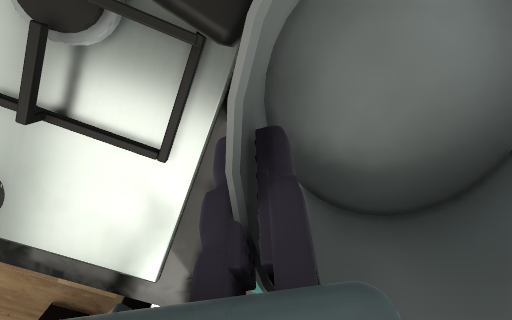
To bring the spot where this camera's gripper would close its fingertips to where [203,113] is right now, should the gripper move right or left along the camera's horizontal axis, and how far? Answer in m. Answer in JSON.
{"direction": "left", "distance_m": 0.057}

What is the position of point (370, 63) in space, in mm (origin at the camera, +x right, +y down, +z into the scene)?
(77, -65, 197)

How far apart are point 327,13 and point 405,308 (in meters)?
0.177

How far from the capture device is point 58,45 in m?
0.285

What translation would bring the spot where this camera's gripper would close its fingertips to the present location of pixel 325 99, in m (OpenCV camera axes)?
(0.048, -0.036, 0.088)

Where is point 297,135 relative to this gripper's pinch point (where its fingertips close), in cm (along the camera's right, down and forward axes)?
(3.0, -1.2, 9.7)

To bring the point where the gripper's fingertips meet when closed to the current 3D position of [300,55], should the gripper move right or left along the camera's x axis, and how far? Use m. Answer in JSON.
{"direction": "right", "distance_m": 0.029}

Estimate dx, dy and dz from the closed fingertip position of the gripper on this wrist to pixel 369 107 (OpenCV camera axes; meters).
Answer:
(0.079, -0.031, 0.088)

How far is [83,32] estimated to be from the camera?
27.0cm

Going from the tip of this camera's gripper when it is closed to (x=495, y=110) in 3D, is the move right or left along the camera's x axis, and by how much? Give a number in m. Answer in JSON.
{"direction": "right", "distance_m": 0.165}

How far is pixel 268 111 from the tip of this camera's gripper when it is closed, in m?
0.097

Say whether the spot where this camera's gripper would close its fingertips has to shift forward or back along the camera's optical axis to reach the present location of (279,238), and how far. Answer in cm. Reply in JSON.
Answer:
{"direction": "back", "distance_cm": 4.2}

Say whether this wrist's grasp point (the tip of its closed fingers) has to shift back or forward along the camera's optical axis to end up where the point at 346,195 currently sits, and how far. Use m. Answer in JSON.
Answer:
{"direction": "forward", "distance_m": 0.112}

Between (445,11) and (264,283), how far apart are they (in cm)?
20.0

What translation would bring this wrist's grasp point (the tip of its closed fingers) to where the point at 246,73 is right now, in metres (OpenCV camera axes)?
(-0.003, -0.015, -0.047)

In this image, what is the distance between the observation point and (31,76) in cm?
25.6

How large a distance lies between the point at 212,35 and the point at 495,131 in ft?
0.733

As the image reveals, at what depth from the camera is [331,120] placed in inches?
8.32

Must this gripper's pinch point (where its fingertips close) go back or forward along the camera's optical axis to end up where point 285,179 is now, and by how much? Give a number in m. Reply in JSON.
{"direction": "back", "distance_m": 0.028}

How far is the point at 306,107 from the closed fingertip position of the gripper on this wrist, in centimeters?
10.2
